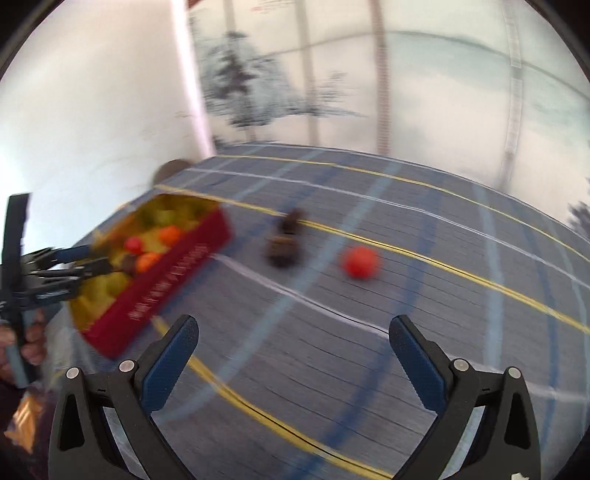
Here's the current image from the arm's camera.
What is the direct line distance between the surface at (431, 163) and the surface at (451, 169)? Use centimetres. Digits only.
8.1
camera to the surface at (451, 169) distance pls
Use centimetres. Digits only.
64.2
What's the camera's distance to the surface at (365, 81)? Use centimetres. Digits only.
66.4
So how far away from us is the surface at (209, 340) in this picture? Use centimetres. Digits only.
18.5
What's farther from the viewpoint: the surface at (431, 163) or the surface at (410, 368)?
surface at (431, 163)
